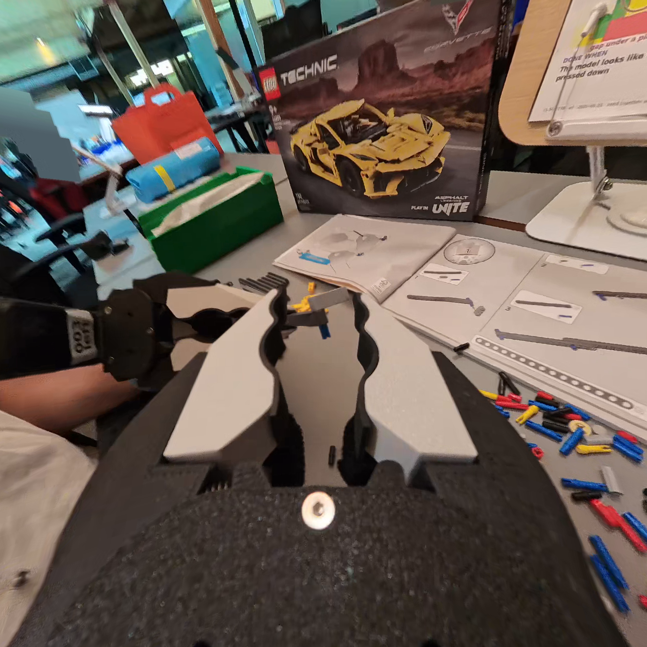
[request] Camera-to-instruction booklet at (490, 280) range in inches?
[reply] 13.3
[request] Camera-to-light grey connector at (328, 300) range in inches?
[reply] 5.9
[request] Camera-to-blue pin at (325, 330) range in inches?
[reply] 6.6
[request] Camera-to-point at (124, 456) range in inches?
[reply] 2.4
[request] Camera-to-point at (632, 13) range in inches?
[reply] 9.2
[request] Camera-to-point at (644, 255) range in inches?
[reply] 11.9
